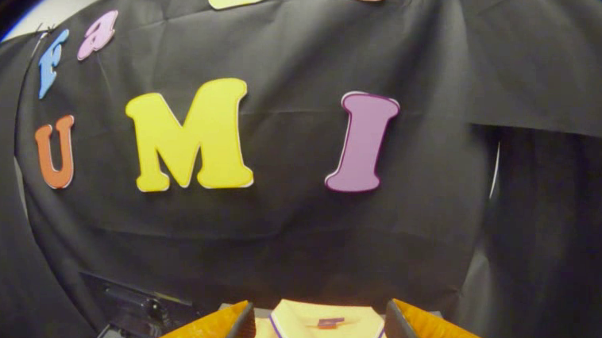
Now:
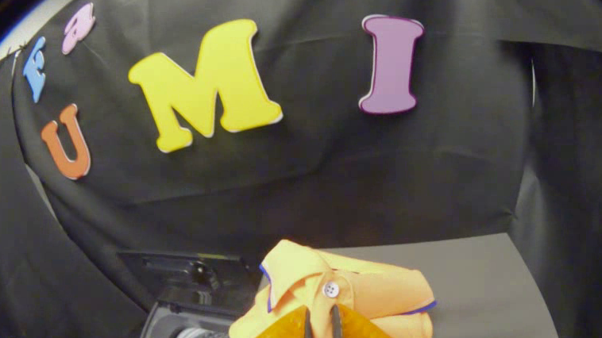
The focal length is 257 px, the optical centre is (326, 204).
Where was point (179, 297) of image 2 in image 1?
[130, 325]
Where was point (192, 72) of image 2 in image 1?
[181, 121]
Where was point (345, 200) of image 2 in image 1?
[298, 267]
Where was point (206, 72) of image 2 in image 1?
[194, 125]
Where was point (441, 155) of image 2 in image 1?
[397, 233]
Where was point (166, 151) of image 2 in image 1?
[143, 191]
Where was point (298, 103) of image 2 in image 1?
[269, 172]
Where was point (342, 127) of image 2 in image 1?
[307, 200]
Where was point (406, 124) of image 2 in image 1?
[367, 203]
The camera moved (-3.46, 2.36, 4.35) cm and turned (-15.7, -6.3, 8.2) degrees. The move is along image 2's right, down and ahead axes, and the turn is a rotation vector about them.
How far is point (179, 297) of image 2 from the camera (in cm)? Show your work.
In image 1: (130, 325)
Lens distortion: too large to triangulate
Depth by eye ≈ 50.6 cm
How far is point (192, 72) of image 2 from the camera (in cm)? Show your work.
In image 1: (181, 121)
Lens distortion: too large to triangulate
Depth by eye ≈ 47.1 cm
